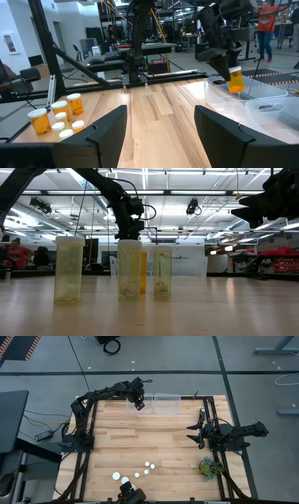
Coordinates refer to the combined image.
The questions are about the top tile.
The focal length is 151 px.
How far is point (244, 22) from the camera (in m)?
0.383
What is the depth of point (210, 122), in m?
0.084
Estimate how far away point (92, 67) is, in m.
1.065
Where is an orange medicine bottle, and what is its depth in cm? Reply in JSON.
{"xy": [236, 79], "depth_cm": 42.9}
